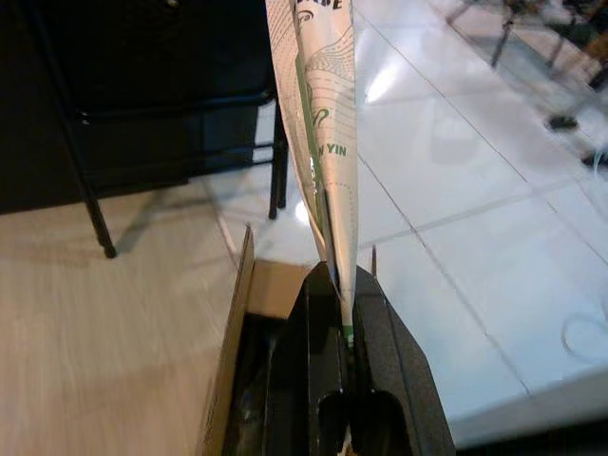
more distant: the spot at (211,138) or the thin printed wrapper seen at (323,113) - the spot at (211,138)
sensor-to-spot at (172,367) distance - 27.3 inches
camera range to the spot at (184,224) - 35.1 inches
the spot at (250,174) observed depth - 40.4 inches
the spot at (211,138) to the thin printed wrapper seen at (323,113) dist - 31.0 inches
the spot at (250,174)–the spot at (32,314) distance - 22.3 inches
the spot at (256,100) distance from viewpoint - 28.0 inches
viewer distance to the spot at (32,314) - 28.0 inches
